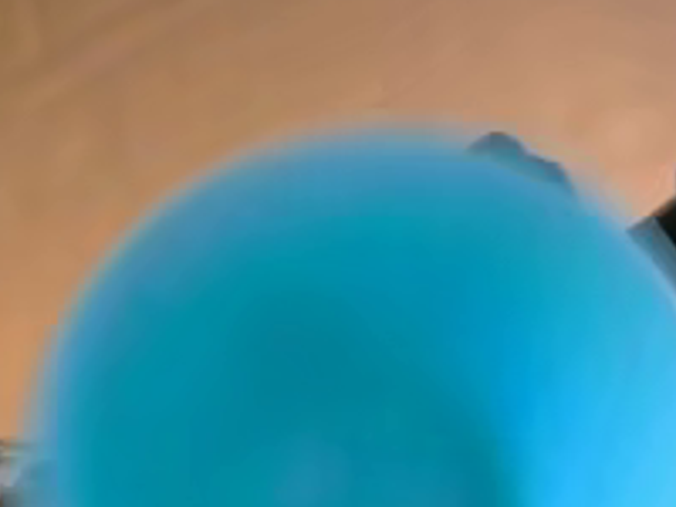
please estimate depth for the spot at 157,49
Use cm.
Approximately 89.2 cm
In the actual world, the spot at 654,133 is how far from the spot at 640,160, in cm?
Approximately 2.3 cm
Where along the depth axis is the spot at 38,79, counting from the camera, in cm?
Approximately 88.6 cm
